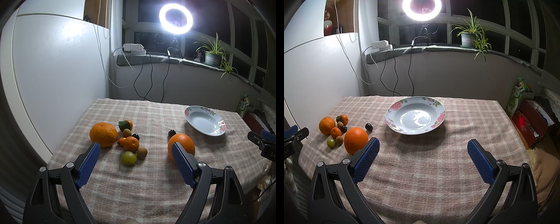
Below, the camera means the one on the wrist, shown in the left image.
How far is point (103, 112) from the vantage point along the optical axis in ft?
1.33

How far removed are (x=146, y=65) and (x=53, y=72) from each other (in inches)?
21.48

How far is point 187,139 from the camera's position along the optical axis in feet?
0.71

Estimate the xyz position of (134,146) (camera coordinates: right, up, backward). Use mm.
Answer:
(-5, -75, -240)

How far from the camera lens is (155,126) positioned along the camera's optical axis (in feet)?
1.14

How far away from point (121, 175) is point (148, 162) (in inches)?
2.81

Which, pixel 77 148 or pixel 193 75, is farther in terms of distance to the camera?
pixel 193 75

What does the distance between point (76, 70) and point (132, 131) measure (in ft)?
1.02

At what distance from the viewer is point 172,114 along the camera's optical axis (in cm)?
40.3

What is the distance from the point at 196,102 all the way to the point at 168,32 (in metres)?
1.01

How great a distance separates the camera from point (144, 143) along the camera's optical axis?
11.22 inches

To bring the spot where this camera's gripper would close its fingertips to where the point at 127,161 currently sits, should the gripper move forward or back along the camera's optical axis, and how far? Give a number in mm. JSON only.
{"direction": "forward", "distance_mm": 86}

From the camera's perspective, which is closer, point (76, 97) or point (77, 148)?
point (77, 148)

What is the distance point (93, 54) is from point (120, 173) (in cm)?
51.6

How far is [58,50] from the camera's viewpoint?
21.5 centimetres

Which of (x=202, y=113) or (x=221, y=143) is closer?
(x=221, y=143)

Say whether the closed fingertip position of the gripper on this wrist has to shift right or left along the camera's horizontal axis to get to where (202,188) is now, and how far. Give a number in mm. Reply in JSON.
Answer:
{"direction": "right", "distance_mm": 43}

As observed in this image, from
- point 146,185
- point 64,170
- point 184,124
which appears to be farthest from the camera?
point 184,124

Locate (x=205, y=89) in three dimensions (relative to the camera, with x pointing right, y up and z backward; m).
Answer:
(0.525, 0.193, -0.664)

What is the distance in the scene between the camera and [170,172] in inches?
8.16

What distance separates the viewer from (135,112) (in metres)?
0.41

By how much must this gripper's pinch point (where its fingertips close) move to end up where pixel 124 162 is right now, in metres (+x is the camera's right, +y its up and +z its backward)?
(-0.024, -0.071, -0.087)

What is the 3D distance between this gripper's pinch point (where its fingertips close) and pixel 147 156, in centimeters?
13.9

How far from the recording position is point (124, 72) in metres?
0.68

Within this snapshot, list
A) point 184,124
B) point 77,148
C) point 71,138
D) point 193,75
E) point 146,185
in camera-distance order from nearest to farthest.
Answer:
point 146,185 < point 77,148 < point 71,138 < point 184,124 < point 193,75

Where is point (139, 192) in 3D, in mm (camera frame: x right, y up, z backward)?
(7, -155, -170)

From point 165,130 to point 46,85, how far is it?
385 millimetres
